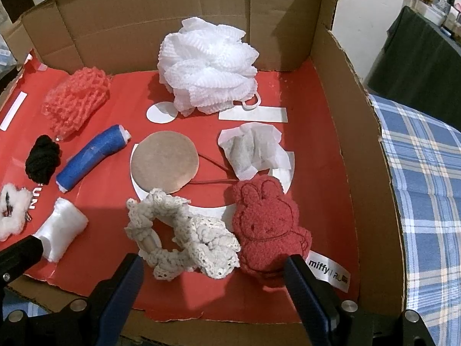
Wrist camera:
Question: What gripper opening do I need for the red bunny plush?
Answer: 0.039 meters

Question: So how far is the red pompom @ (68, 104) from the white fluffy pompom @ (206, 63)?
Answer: 0.135 meters

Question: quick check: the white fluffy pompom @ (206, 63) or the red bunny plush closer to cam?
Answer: the red bunny plush

